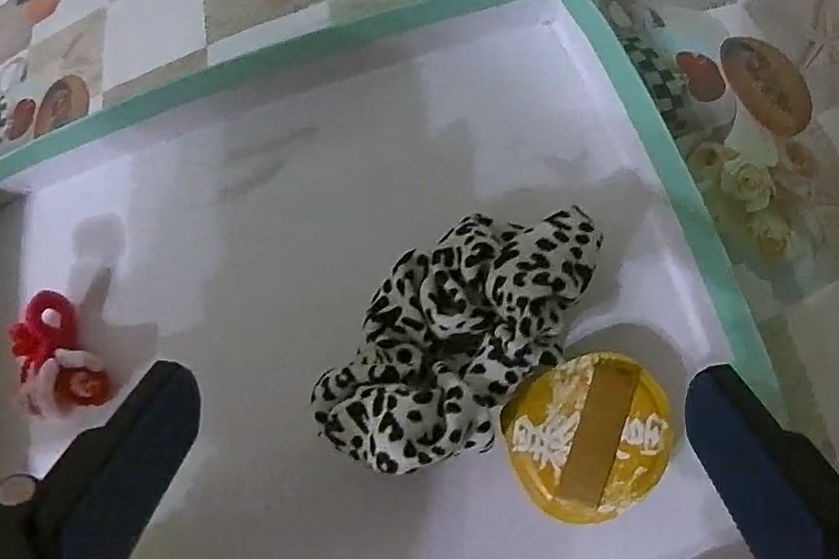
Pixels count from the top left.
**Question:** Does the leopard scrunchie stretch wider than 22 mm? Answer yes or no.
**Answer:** yes

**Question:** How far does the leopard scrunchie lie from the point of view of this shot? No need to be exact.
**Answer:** 163 mm

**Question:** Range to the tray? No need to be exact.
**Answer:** 184 mm

